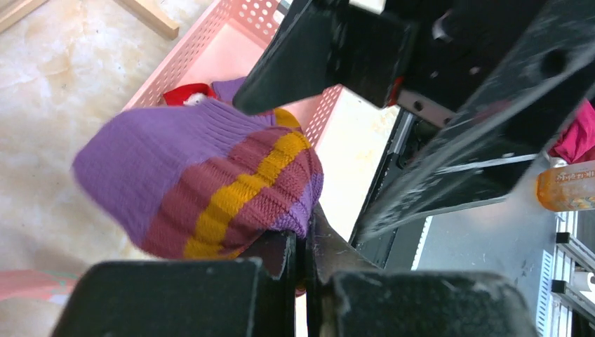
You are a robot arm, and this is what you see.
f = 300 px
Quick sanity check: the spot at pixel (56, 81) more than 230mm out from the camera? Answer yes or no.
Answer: yes
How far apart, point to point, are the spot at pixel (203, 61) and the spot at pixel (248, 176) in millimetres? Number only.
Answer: 398
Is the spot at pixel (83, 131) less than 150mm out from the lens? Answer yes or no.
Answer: no
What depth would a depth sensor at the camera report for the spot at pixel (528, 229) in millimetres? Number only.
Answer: 695
